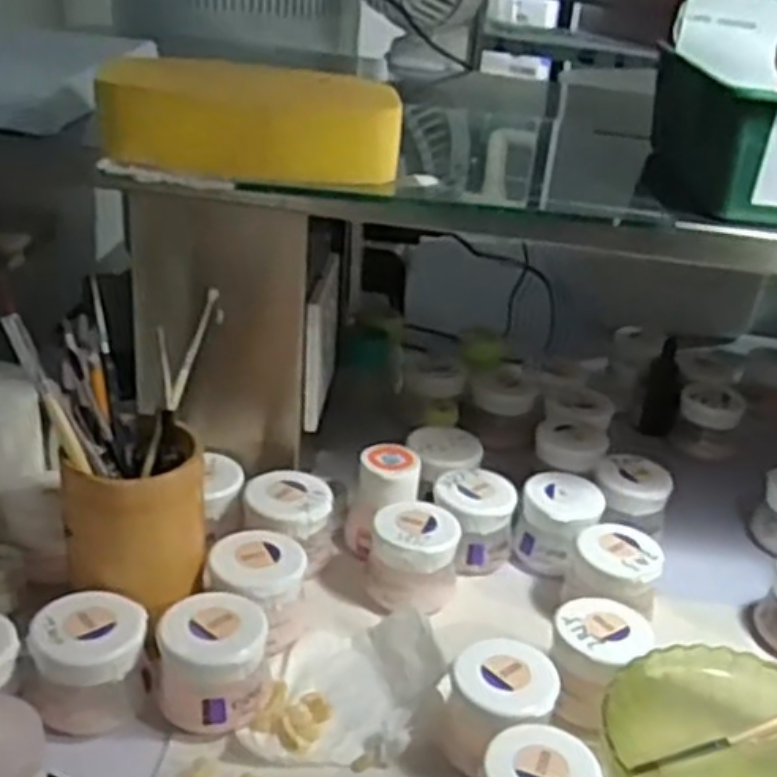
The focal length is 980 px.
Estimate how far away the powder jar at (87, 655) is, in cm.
46.7
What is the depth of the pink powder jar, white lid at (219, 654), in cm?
47.2
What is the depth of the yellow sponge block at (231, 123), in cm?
44.4
